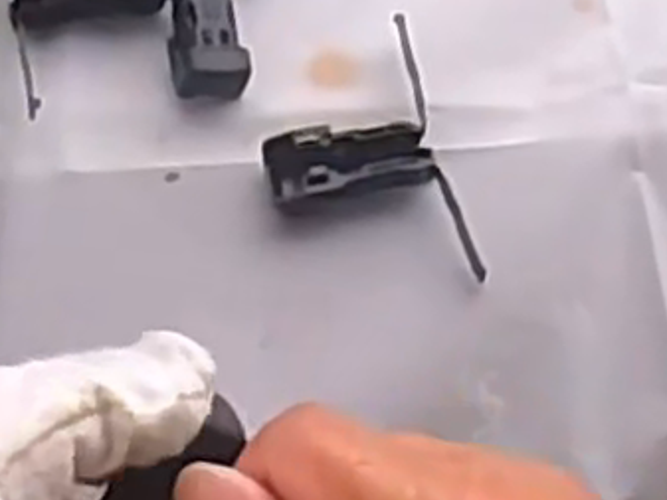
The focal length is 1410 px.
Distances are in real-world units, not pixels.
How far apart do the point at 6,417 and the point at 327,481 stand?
0.056 metres

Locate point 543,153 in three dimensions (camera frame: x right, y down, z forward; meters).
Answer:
(0.059, -0.028, 0.403)

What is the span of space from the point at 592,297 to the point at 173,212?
0.118 meters

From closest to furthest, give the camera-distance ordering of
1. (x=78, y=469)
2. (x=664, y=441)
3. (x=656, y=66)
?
(x=78, y=469)
(x=664, y=441)
(x=656, y=66)

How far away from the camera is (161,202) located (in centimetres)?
39.9

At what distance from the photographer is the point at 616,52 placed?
1.388 feet

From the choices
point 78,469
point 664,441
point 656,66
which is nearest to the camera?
point 78,469

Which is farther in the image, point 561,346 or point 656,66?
point 656,66

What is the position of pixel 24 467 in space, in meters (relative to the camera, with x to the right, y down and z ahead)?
(-0.050, 0.035, 0.228)

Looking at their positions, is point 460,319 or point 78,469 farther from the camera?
point 460,319

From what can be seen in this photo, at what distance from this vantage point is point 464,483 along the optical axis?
9.59 inches

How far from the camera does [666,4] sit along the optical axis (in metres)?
0.433

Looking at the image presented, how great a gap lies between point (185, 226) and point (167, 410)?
0.157 metres

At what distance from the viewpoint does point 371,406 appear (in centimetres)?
37.2

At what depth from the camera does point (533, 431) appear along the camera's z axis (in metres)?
0.373

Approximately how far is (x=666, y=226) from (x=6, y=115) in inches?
7.53

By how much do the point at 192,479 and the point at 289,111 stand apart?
7.11 inches

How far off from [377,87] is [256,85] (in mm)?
36

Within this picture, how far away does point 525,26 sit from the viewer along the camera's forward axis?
428 millimetres

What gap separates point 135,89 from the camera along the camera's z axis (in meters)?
0.414

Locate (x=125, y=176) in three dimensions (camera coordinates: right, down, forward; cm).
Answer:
(-5.9, -2.1, 40.0)

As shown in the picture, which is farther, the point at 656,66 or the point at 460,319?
the point at 656,66

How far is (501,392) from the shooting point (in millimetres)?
375
